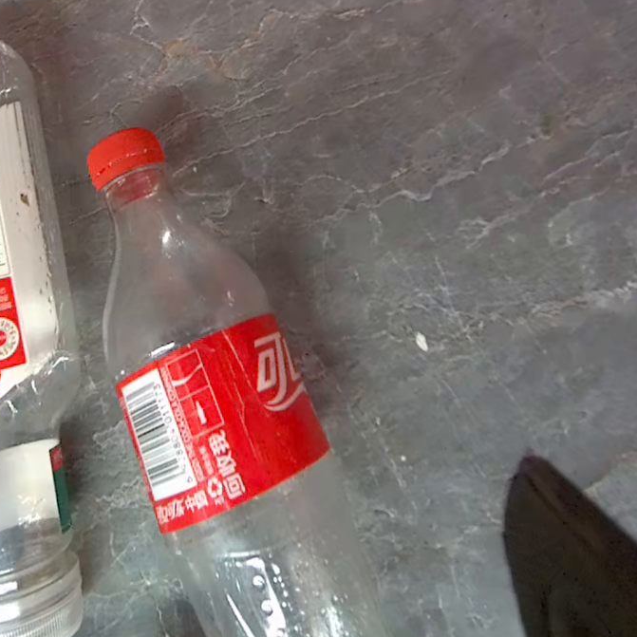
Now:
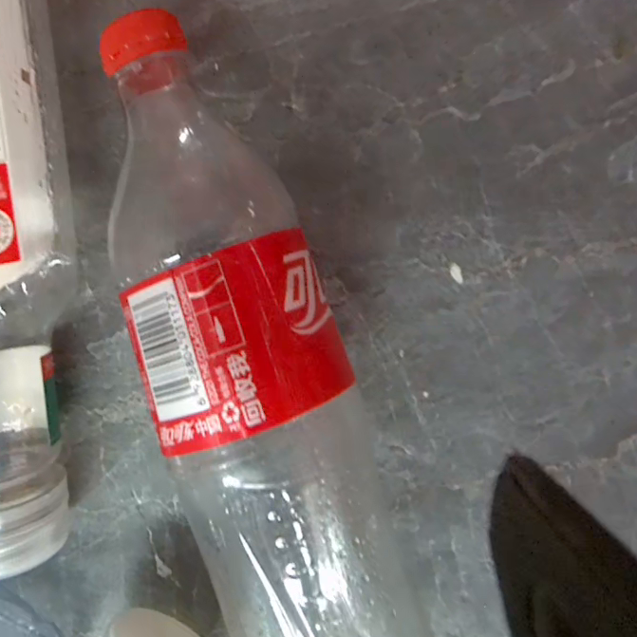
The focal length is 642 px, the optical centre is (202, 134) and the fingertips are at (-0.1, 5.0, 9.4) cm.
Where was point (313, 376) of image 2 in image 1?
[287, 449]
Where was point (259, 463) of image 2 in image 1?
[242, 532]
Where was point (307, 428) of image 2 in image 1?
[283, 497]
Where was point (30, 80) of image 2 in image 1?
[29, 201]
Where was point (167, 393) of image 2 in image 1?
[159, 474]
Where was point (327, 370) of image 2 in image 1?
[300, 442]
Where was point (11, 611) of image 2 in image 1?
out of view
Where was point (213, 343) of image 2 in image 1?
[195, 425]
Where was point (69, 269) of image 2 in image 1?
[73, 365]
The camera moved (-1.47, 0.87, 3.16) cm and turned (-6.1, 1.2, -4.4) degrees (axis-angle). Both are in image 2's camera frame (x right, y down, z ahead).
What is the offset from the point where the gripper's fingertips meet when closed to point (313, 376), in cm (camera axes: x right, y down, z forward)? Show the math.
In image 1: (287, 449)
Lens distortion: small
Without the rotation = (287, 449) rotated by (6.1, -1.2, 4.4) degrees = (249, 372)
Shift in x = 249 - 313 = -64 px
Pixels from centre = 249 - 202 = 47 px
Depth = (focal length * move right - pixels from centre * move ahead) / shift = (642 * (-1.47) - 47 * 3.16) / (-64) = (-943.74 - 148.52) / (-64) = -1092.26 / (-64) = 17.1 cm
Right of the camera: about 2.9 cm
Down from the camera: about 6.0 cm
From the fingertips = (right, down, depth) - fingertips = (2.9, 6.0, 17.1) - (-0.1, 5.0, 9.4) = (3.0, 1.0, 7.7) cm
If I closed now, would that point be between the fingertips? no
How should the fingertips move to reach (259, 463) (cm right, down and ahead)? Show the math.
In image 1: (242, 532)
Lens distortion: small
Without the rotation = (242, 532) rotated by (6.1, -1.2, 4.4) degrees = (200, 444)
Shift in x = 200 - 259 = -59 px
Pixels from centre = 200 - 202 = -2 px
Depth = (focal length * move right - pixels from centre * move ahead) / shift = (642 * (-1.47) - (-2) * 3.16) / (-59) = (-943.74 - (-6.32)) / (-59) = -937.42 / (-59) = 15.9 cm
Right of the camera: about 1.4 cm
Down from the camera: about 7.6 cm
From the fingertips = (right, down, depth) - fingertips = (1.4, 7.6, 15.9) - (-0.1, 5.0, 9.4) = (1.5, 2.6, 6.5) cm
If I closed now, would that point be between the fingertips? no
